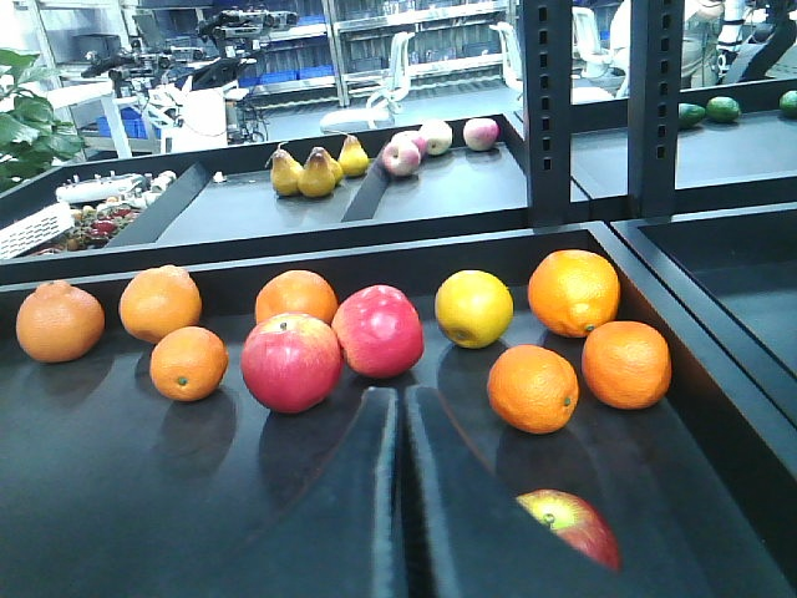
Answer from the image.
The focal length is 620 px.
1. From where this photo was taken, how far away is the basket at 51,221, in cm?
119.0
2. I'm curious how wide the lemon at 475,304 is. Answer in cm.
8.0
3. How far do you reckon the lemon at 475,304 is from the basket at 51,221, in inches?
36.6
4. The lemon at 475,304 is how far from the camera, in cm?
63.1
